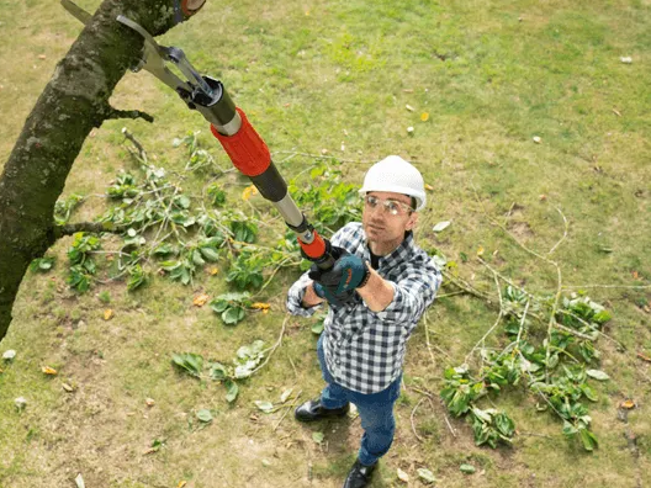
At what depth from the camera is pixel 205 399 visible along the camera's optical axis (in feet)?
16.9

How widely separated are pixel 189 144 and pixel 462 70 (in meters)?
3.62

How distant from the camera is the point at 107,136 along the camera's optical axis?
747 centimetres

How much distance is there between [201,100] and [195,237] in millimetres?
4382

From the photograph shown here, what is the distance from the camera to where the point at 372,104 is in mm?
7879

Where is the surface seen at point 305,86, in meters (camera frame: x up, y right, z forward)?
(1.95, -0.25, 8.11)

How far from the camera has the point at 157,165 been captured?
7.05 meters

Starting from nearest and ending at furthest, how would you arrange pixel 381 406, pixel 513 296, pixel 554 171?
pixel 381 406 < pixel 513 296 < pixel 554 171

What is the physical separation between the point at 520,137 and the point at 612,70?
1925 mm

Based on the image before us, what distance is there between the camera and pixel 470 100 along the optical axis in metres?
7.99

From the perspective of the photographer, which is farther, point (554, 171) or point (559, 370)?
point (554, 171)

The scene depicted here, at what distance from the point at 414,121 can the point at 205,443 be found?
449cm

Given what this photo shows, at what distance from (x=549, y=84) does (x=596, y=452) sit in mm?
4847

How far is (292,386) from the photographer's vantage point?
17.4 feet

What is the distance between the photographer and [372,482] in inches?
186

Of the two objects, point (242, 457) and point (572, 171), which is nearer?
point (242, 457)

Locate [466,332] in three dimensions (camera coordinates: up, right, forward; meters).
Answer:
(-0.76, 1.21, 5.73)

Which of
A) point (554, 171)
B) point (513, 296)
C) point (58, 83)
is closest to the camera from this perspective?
point (58, 83)

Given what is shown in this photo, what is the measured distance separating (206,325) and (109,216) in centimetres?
166

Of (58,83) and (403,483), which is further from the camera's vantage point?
(403,483)

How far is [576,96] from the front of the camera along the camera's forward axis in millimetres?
8089

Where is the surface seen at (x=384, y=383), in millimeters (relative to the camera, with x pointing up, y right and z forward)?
(-797, 331, 3753)

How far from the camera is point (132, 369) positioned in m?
5.35
